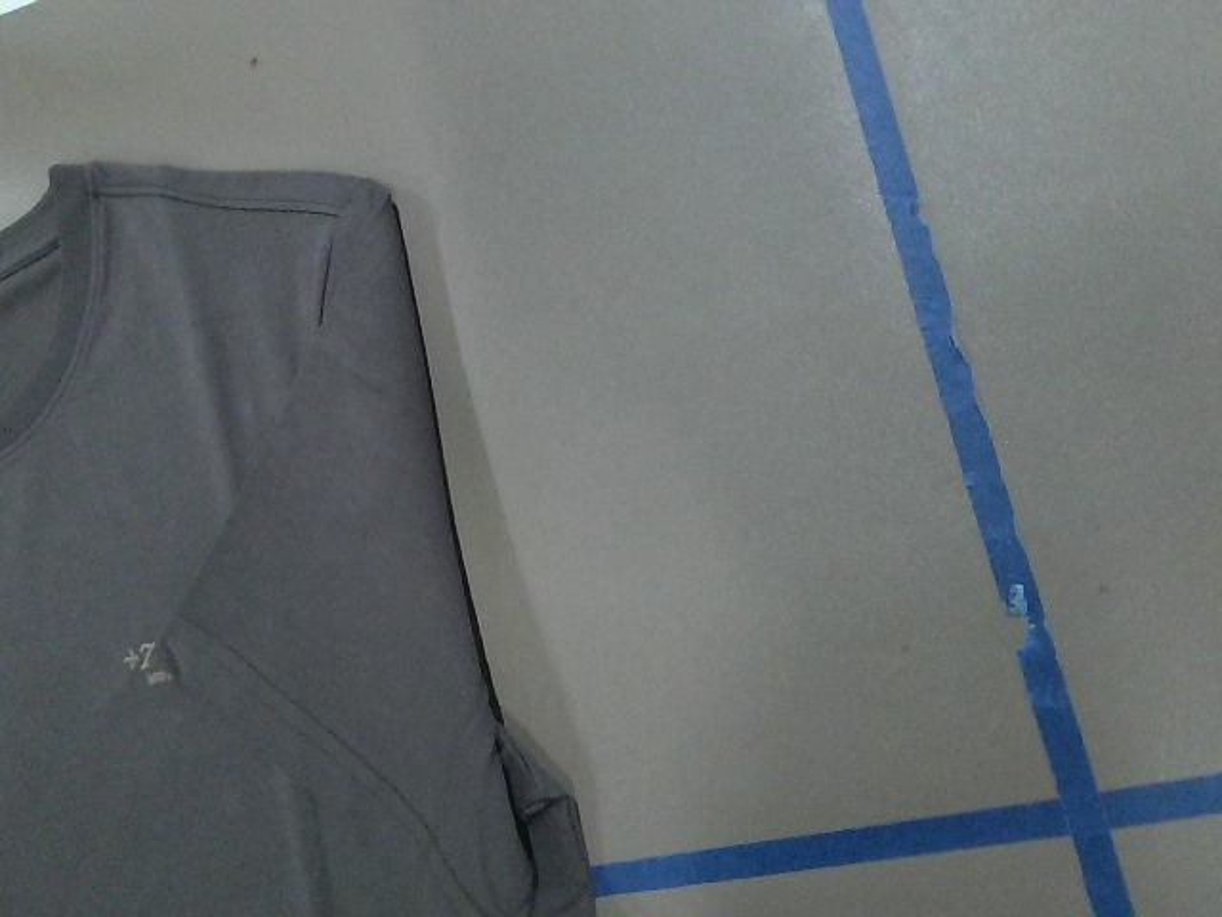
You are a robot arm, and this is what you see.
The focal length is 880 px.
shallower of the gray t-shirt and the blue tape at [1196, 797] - The blue tape
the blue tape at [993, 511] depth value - 25 cm
